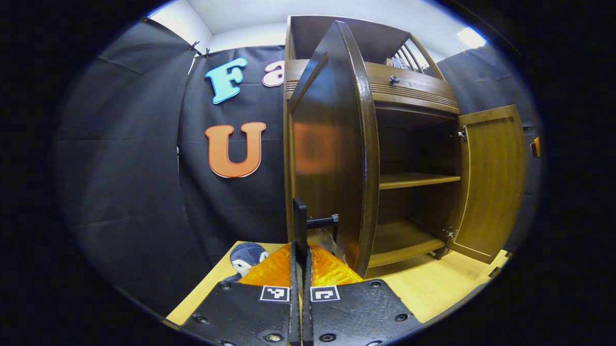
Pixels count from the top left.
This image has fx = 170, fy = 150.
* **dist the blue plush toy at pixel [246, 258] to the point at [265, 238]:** 19 inches
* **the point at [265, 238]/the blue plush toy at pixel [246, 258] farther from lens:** the point at [265, 238]
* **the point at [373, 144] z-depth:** 4 inches
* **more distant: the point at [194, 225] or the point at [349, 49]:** the point at [194, 225]
